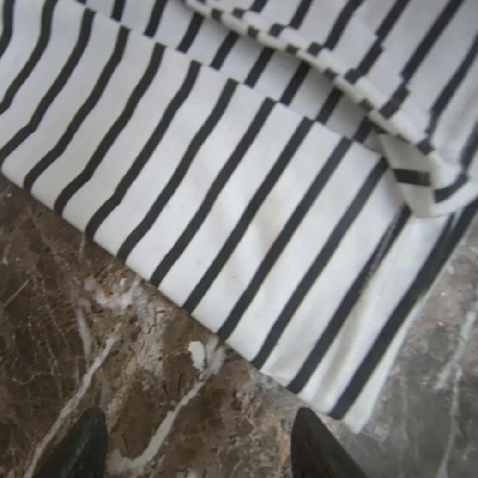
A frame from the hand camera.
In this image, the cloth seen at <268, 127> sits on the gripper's right.
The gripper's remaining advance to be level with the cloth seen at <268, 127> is 8.7 cm.
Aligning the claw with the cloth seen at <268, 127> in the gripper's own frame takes 3.2 cm right and 7.0 cm up.
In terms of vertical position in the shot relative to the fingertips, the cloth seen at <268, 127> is further up.
